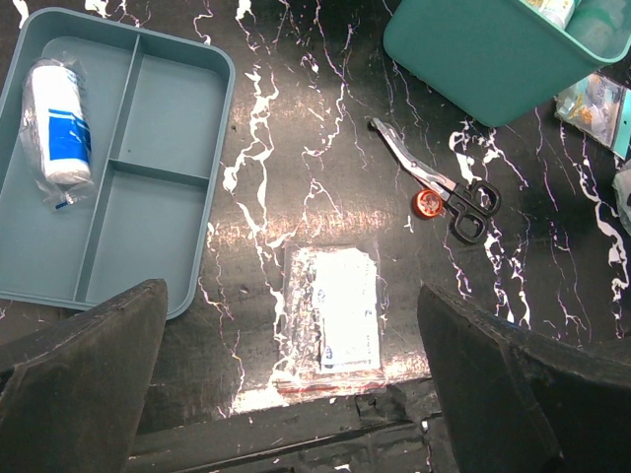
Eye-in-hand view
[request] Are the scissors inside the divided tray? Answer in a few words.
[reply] No, they're on the table.
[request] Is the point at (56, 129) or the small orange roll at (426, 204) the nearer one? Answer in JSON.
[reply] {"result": "point at (56, 129)"}
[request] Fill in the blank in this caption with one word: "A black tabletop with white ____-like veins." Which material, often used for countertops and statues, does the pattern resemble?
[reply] Marble
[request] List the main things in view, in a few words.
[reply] Divided tray, wrapped white roll, scissors, small orange roll, plastic bags, green bin, black table, gripper jaws
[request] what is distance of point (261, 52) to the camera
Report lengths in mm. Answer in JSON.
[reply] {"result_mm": 375}
